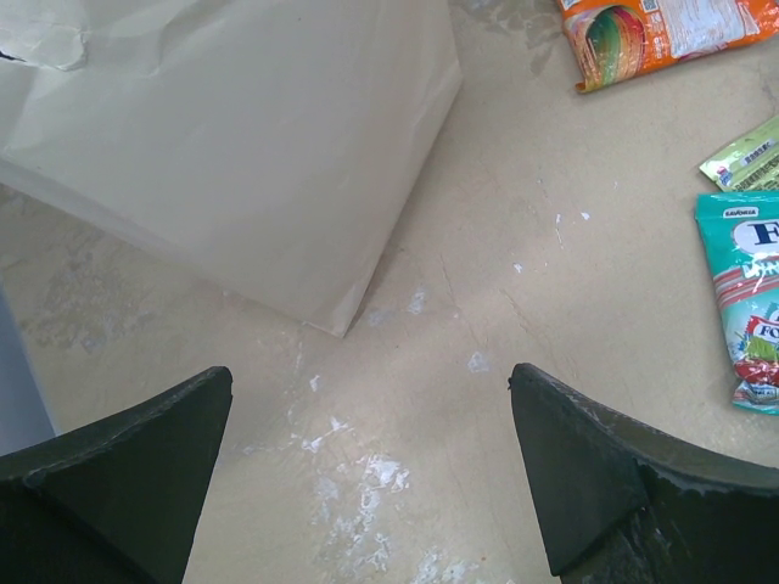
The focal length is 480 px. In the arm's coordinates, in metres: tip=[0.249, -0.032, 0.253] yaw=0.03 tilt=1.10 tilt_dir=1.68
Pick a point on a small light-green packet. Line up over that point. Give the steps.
Small light-green packet: pixel (745, 164)
Going straight down, the gripper lands at: (428, 405)
Error right in the image ≈ 0.260 m
Error up in the image ≈ 0.184 m
Image right, in the arm's axes = (cos(yaw), sin(yaw)) = (cos(0.03), sin(0.03)) = (1.000, 0.030)
Image up, in the arm's axes = (-sin(yaw), cos(yaw)) = (-0.030, 1.000)
Move = error right * image right + error up * image up = 0.260 * (1.000, 0.030) + 0.184 * (-0.030, 1.000) = (0.254, 0.192) m
Target = tip + move = (0.249, -0.032) + (0.254, 0.192) = (0.503, 0.160) m
Length of the move = sqrt(0.254^2 + 0.192^2) = 0.318 m
Already lined up (within 0.02 m)? 0.318 >= 0.02, so no
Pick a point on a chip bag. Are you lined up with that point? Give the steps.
Chip bag: pixel (737, 222)
Going straight down, the gripper lands at: (428, 405)
Error right in the image ≈ 0.242 m
Error up in the image ≈ 0.133 m
Image right, in the arm's axes = (cos(yaw), sin(yaw)) = (cos(0.03), sin(0.03)) = (1.000, 0.030)
Image up, in the arm's axes = (-sin(yaw), cos(yaw)) = (-0.030, 1.000)
Move = error right * image right + error up * image up = 0.242 * (1.000, 0.030) + 0.133 * (-0.030, 1.000) = (0.238, 0.140) m
Target = tip + move = (0.249, -0.032) + (0.238, 0.140) = (0.487, 0.108) m
Length of the move = sqrt(0.238^2 + 0.140^2) = 0.276 m
Lined up (within 0.02 m)? 0.276 >= 0.02, so no
